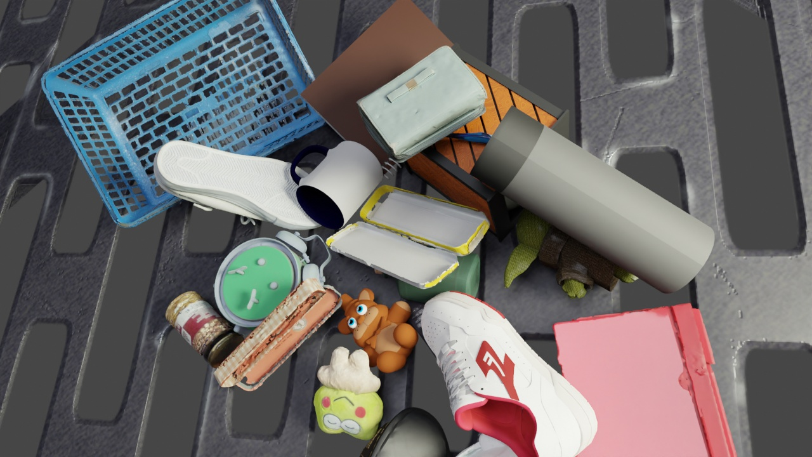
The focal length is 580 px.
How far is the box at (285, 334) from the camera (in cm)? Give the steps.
Edge pixels: (227, 387), (329, 286)
True size across the view ≈ 18.4 cm
Size in pixels = √((329 - 227)² + (387 - 286)²) = 144 px
Distance = focal length × true size / size in pixels = 580 × 18.4 / 144 = 74.1 cm
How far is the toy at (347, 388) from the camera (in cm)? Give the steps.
Edge pixels: (359, 349), (360, 439)
True size across the view ≈ 11.1 cm
Size in pixels = √((360 - 359)² + (439 - 349)²) = 90 px
Distance = focal length × true size / size in pixels = 580 × 11.1 / 90 = 71.5 cm
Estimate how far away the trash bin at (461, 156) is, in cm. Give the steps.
Edge pixels: (515, 81), (447, 199)
True size across the view ≈ 17.4 cm
Size in pixels = √((515 - 447)² + (199 - 81)²) = 136 px
Distance = focal length × true size / size in pixels = 580 × 17.4 / 136 = 74.2 cm
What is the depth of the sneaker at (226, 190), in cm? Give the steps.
Edge pixels: (157, 181), (319, 225)
True size across the view ≈ 23.5 cm
Size in pixels = √((319 - 157)² + (225 - 181)²) = 168 px
Distance = focal length × true size / size in pixels = 580 × 23.5 / 168 = 81.1 cm
